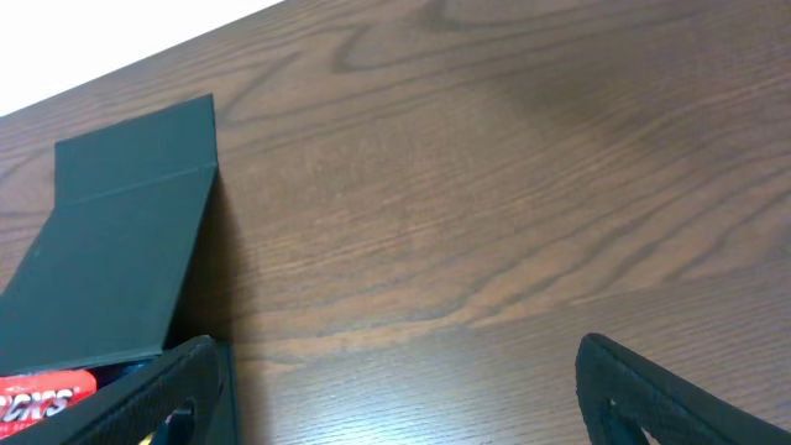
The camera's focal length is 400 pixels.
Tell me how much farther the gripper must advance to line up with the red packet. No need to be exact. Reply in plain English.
150 mm along the approach axis.
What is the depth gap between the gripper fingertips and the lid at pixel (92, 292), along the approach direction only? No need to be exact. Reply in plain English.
202 mm forward.
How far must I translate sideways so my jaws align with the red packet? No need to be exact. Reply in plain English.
Approximately 274 mm left.
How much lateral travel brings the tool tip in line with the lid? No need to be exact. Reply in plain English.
Looks like 251 mm left.
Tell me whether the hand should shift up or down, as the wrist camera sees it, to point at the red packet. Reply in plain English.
Down, toward the red packet.
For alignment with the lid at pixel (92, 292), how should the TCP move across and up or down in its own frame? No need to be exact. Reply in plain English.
It's 251 mm left and 120 mm down.
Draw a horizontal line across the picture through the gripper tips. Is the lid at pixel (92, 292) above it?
Yes.
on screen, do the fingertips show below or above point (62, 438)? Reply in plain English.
The fingertips appear above point (62, 438) in the photo.
